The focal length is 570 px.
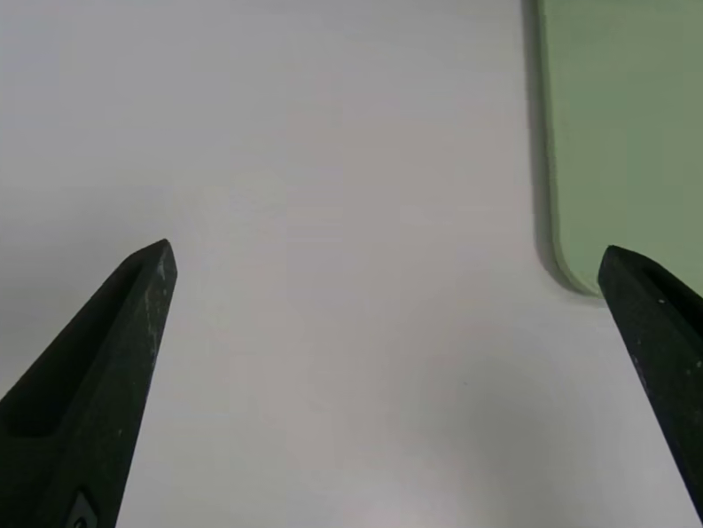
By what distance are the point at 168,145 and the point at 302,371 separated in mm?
145

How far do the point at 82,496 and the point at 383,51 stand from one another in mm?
342

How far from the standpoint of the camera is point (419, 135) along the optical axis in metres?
0.36

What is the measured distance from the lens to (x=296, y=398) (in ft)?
0.99

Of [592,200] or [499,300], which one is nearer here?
[499,300]

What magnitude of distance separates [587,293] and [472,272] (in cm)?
7.8

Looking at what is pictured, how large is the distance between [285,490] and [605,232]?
258mm

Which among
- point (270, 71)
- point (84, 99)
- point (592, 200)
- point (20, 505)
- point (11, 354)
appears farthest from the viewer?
point (592, 200)

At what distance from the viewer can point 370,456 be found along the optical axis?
30.6 cm

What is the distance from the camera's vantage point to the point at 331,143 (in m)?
0.34

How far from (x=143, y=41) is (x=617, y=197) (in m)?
0.31

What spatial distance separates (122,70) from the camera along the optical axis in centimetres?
32.0

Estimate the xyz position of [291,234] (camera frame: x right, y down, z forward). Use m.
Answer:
(-0.034, -0.016, 0.324)

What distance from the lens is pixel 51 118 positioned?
30.4 centimetres

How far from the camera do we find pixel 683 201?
0.40m

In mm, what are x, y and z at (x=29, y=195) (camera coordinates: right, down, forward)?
(-166, -35, 292)

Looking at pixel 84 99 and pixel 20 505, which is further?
pixel 84 99

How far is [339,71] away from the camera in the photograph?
0.36m

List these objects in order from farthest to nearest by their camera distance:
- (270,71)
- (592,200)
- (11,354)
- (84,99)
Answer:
1. (592,200)
2. (270,71)
3. (84,99)
4. (11,354)

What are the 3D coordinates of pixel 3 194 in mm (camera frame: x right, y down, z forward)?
(-178, -35, 289)

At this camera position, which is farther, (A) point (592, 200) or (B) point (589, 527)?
(A) point (592, 200)

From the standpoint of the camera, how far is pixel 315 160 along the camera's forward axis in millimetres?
338

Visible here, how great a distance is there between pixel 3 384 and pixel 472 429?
0.805 feet
